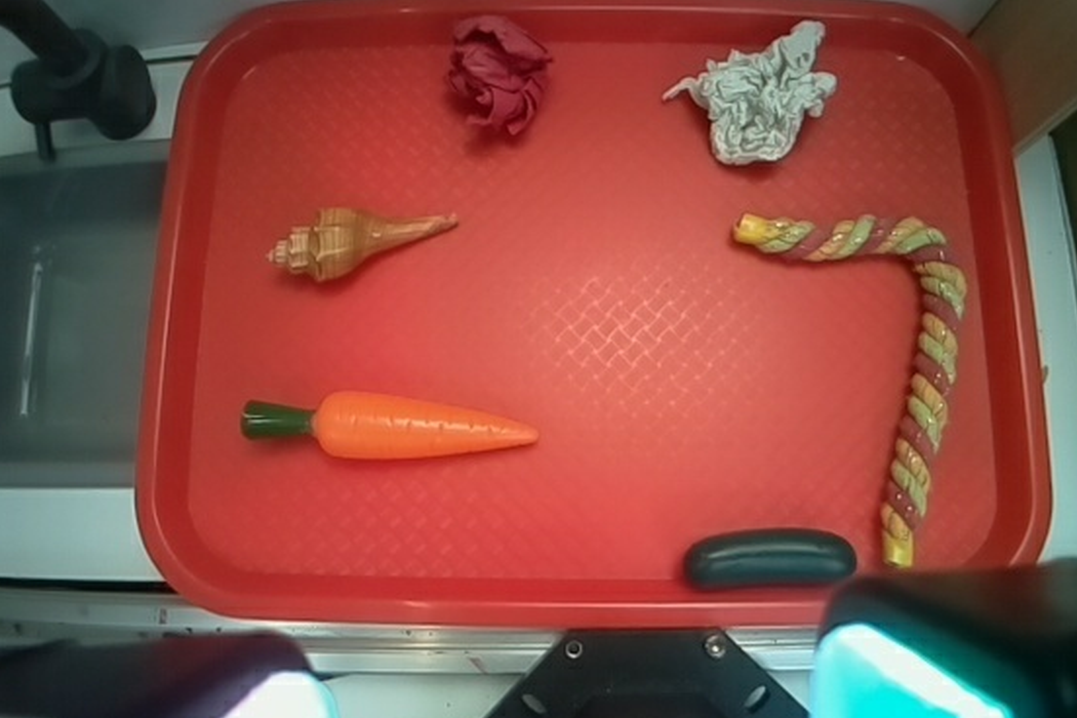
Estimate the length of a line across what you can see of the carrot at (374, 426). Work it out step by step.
True span ≈ 12.5 cm
Edges: (240, 426), (527, 426)
Apparent span = 527 - 240 = 287 px
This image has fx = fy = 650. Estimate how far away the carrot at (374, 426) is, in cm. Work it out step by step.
Depth = focal length · true span / apparent span = 650 · 12.5 / 287 = 28.3 cm
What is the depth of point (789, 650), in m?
0.276
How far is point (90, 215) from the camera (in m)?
0.309
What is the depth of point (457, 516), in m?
0.286
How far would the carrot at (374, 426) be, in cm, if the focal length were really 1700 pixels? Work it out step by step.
Depth = focal length · true span / apparent span = 1700 · 12.5 / 287 = 74.0 cm
